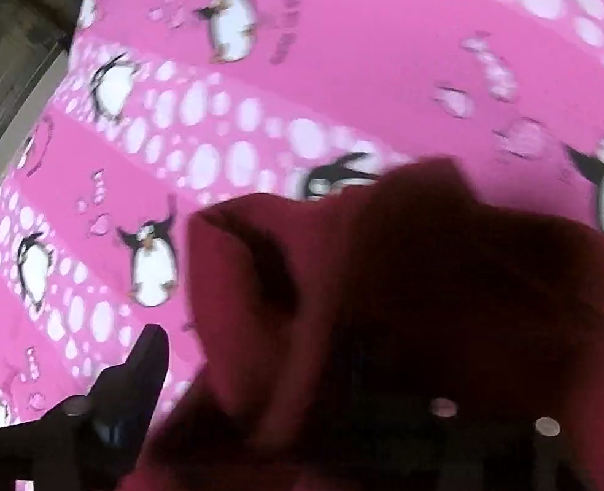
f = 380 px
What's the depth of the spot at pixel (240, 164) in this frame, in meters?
0.18 m or so.
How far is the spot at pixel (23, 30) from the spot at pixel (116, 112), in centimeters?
Somewhere around 208 cm.
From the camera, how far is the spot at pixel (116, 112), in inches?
Maybe 9 in.
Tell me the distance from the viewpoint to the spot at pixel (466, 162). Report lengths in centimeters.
I'd estimate 12 cm.
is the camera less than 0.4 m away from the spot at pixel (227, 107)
Yep.
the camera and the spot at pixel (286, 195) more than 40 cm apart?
Nope.
